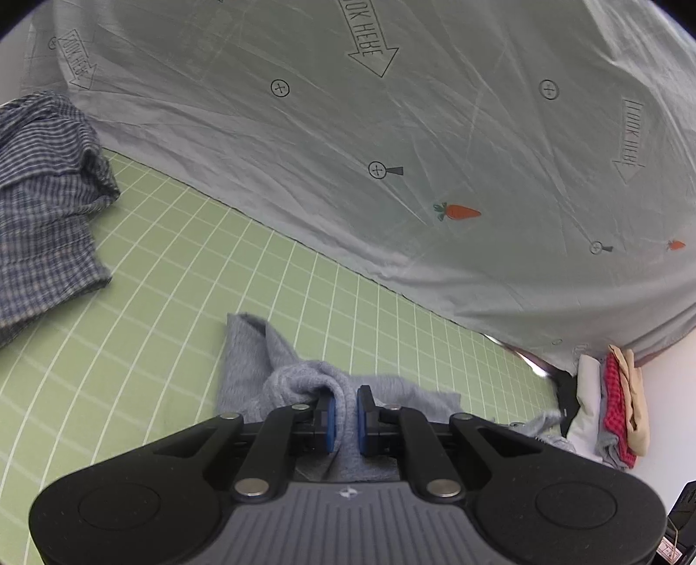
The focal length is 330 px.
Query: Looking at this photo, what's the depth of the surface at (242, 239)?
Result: 42.4 cm
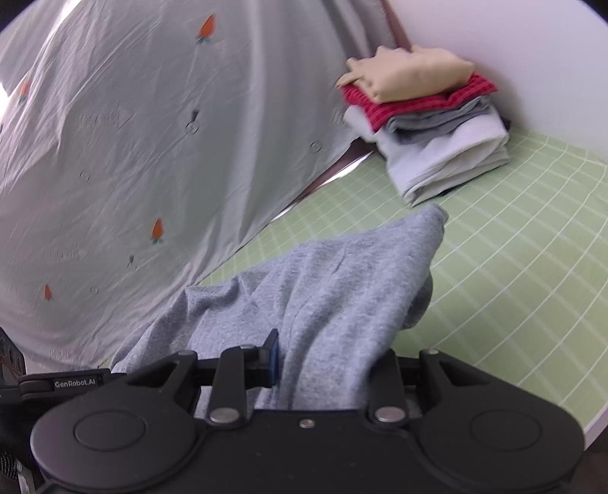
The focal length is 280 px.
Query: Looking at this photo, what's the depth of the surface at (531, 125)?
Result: 36.8 cm
